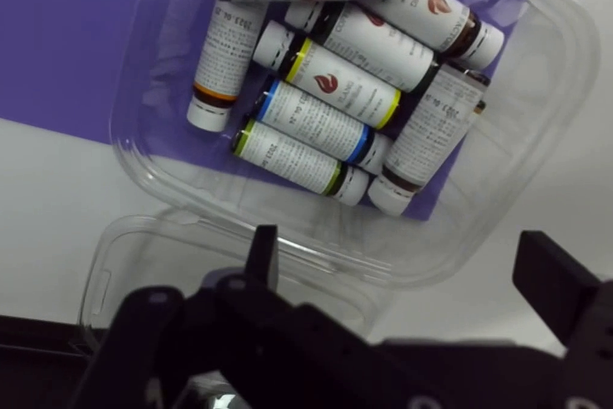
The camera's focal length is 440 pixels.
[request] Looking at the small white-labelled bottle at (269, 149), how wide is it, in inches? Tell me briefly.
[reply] The small white-labelled bottle at (269, 149) measures 0.8 inches across.
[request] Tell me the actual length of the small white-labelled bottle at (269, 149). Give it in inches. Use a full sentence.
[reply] The span of the small white-labelled bottle at (269, 149) along its longest direction is 3.0 inches.
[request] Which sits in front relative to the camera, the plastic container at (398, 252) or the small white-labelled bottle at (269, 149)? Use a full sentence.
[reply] Comparing the plastic container at (398, 252) and the small white-labelled bottle at (269, 149), the smaller distance from the camera belongs to the small white-labelled bottle.
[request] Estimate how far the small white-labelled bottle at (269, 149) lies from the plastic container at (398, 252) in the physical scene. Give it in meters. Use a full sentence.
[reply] Measured point to point, the plastic container at (398, 252) and the small white-labelled bottle at (269, 149) are 0.116 meters apart.
